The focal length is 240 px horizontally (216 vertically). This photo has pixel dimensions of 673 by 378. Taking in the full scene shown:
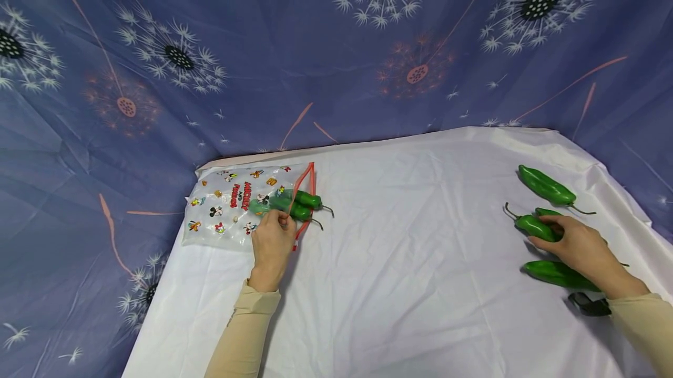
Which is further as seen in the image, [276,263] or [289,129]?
[289,129]

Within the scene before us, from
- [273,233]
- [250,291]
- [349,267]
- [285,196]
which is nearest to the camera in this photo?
[250,291]

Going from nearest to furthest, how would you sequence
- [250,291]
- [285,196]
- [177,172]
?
1. [250,291]
2. [285,196]
3. [177,172]

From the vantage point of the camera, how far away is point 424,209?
1.845 feet

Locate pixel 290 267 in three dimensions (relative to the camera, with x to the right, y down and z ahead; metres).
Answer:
(-0.095, 0.181, 0.511)

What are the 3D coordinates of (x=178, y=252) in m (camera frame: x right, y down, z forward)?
(-0.358, 0.159, 0.553)

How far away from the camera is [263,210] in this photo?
1.850ft

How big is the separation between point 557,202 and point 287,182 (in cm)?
59.6

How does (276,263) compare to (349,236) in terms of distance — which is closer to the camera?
(276,263)

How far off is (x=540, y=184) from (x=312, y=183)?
0.52 meters

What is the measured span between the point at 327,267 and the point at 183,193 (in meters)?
0.44

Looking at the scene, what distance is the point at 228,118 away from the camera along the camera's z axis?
578 mm

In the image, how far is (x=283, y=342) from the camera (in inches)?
17.36

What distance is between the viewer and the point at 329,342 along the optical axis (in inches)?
17.11

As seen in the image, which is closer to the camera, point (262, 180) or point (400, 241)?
point (400, 241)

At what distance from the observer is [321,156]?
26.96 inches

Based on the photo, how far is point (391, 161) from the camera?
655 mm

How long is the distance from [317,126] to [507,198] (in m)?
0.48

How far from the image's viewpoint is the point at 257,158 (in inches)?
27.88

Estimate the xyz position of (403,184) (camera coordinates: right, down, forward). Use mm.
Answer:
(170, -14, 609)

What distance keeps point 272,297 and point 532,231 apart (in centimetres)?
50.8

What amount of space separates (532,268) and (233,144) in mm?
739

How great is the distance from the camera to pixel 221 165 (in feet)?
2.29
